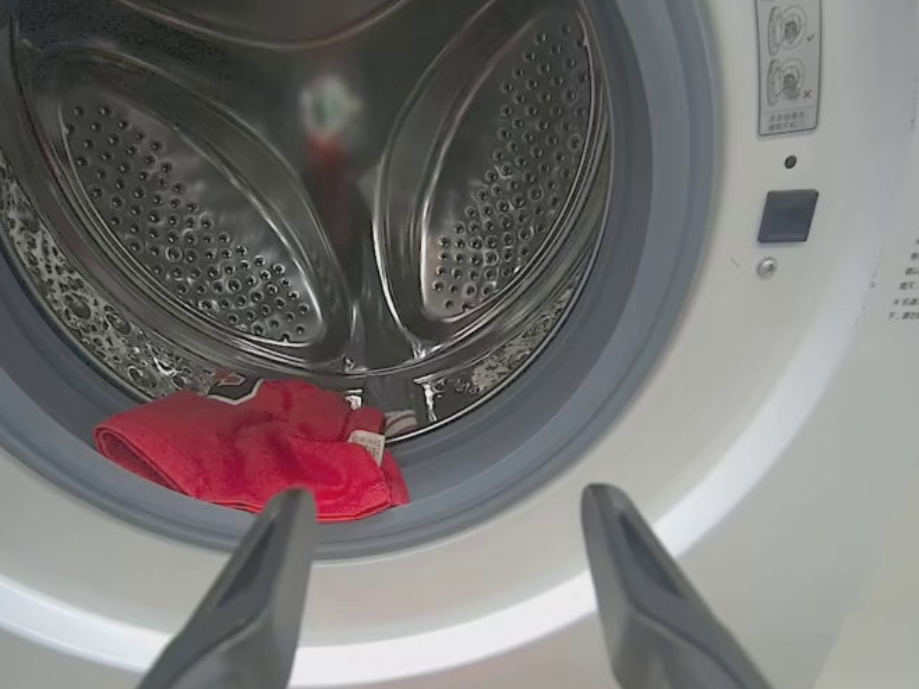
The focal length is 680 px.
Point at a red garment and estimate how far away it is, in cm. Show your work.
Location: (241, 444)
Opposite edges: (102, 423), (395, 462)
Size in pixels = sqrt((395 - 102)^2 + (462 - 423)^2) = 296 px
Physical size ≈ 13.3 cm
Distance from the camera = focal length * physical size / size in pixels = 680 * 13.3 / 296 = 30.6 cm
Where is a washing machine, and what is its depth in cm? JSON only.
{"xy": [544, 168], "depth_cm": 54.8}
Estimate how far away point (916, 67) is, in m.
0.219
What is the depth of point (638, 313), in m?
0.273
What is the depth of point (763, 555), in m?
0.331
